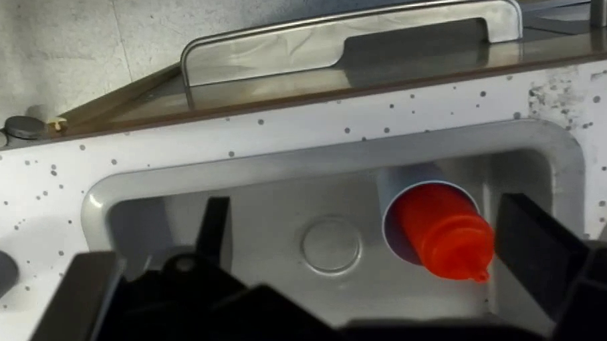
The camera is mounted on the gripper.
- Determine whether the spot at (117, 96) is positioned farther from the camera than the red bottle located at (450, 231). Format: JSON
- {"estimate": true}
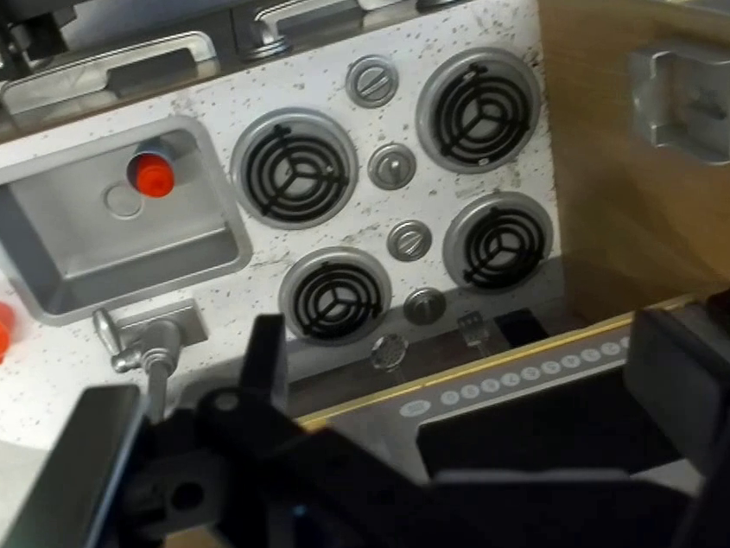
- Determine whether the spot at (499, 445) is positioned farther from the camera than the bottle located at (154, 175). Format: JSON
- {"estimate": false}
